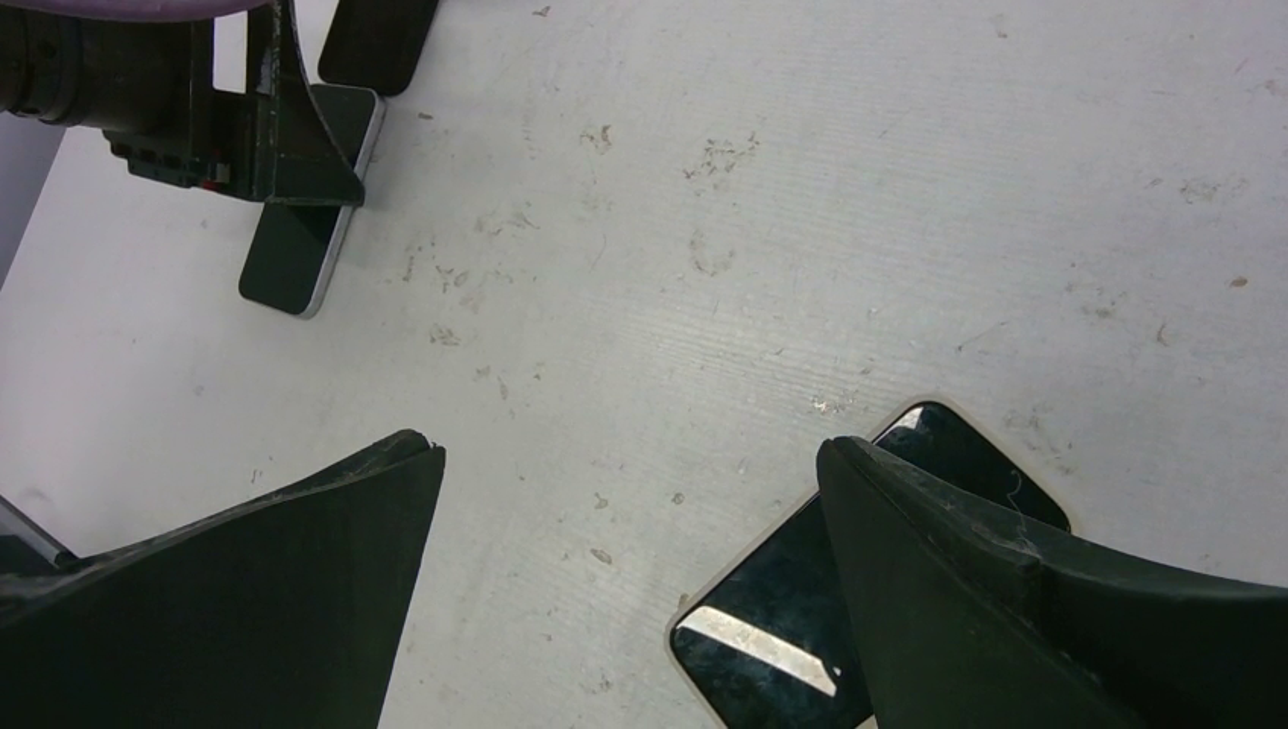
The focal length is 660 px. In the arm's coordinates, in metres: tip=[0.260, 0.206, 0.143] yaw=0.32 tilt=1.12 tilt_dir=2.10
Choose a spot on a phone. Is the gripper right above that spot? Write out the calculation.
Phone: at (758, 637)
Where the gripper would land: (764, 470)
Gap right in the image ≈ -0.004 m
Gap up in the image ≈ -0.066 m
Image right, in the arm's axes = (cos(yaw), sin(yaw)) = (cos(0.32), sin(0.32)) = (0.949, 0.315)
Image up, in the arm's axes = (-sin(yaw), cos(yaw)) = (-0.315, 0.949)
Move = gap right * image right + gap up * image up = -0.004 * (0.949, 0.315) + (-0.066) * (-0.315, 0.949) = (0.017, -0.064) m
New position = tip + move = (0.260, 0.206) + (0.017, -0.064) = (0.277, 0.142) m
Length of the move = sqrt(0.017^2 + (-0.064)^2) = 0.066 m
Lined up (within 0.02 m)? 0.066 >= 0.02, so no
